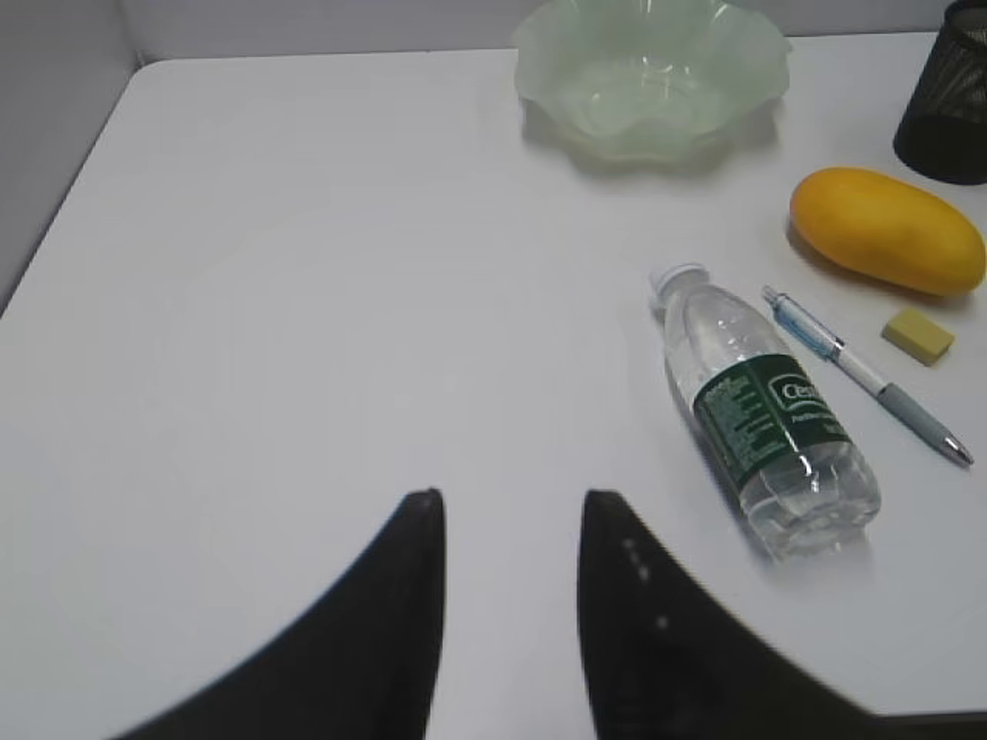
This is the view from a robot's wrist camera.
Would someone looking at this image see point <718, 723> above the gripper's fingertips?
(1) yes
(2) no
(2) no

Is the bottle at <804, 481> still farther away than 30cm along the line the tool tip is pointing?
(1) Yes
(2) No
(2) No

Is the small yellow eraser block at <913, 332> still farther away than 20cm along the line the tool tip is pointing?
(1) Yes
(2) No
(1) Yes

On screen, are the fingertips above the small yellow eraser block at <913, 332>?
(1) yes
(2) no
(2) no

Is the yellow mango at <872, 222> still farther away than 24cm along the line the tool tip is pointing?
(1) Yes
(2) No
(1) Yes

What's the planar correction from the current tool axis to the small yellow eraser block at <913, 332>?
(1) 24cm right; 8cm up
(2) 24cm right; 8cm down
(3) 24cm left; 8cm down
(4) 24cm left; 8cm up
(2) 24cm right; 8cm down

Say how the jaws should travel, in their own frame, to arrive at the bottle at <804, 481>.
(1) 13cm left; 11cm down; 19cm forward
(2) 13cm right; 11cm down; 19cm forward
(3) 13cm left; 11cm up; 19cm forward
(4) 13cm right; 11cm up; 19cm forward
(2) 13cm right; 11cm down; 19cm forward

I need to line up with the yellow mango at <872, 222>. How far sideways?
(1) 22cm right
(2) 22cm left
(1) 22cm right

